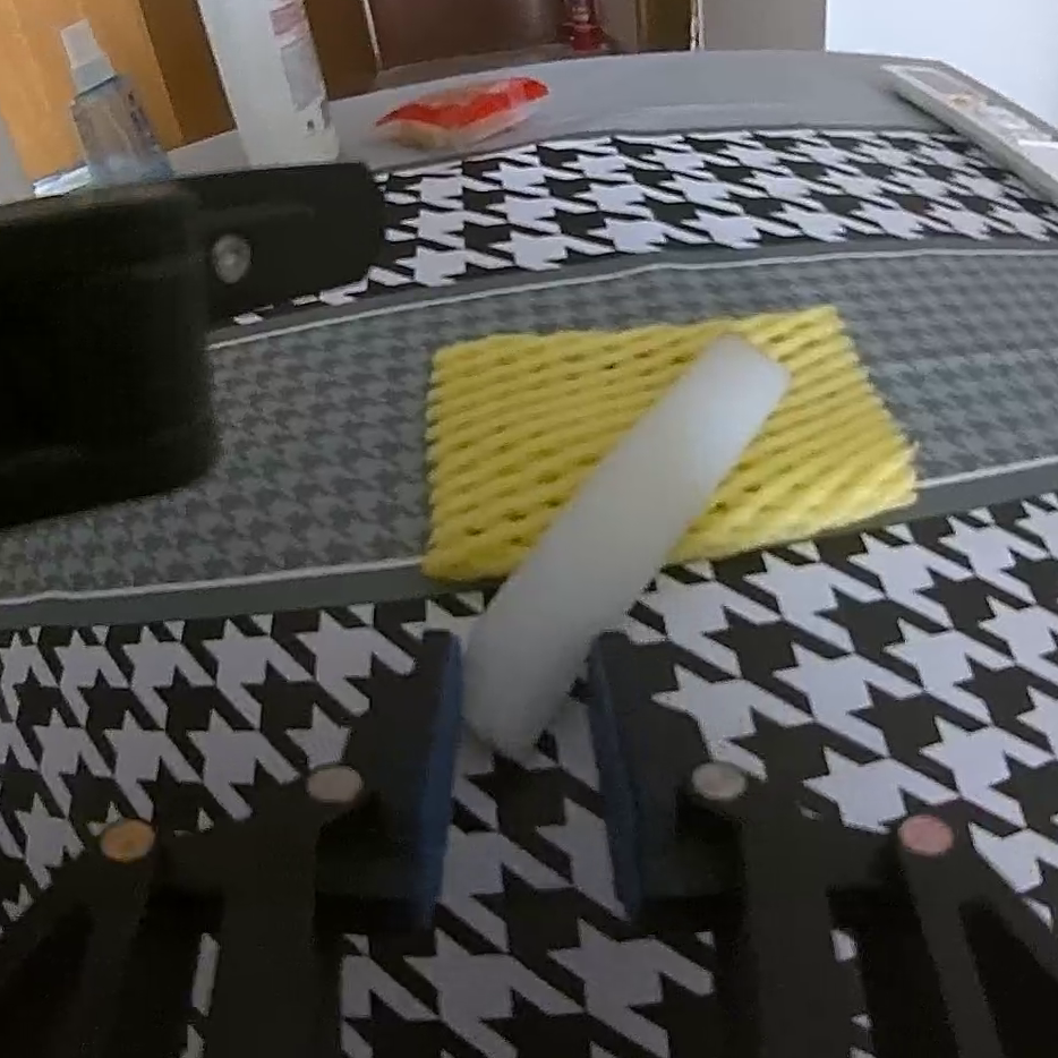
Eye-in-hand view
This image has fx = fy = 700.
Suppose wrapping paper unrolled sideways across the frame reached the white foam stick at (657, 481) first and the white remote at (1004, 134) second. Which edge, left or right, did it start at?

left

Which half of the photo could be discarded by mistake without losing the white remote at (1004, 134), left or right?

left

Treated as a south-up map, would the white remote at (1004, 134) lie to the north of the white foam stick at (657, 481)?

no

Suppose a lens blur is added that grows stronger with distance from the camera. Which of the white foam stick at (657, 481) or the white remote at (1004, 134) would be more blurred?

the white remote

